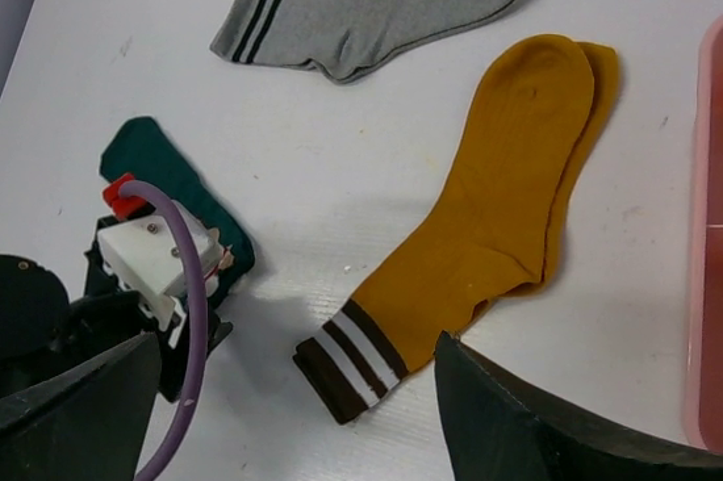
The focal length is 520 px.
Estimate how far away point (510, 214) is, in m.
0.352
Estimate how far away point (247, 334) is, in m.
0.440
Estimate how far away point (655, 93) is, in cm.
33.7
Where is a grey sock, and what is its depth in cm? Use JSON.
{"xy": [381, 24], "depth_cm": 44.3}
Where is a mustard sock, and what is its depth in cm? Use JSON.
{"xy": [500, 221], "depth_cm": 35.4}
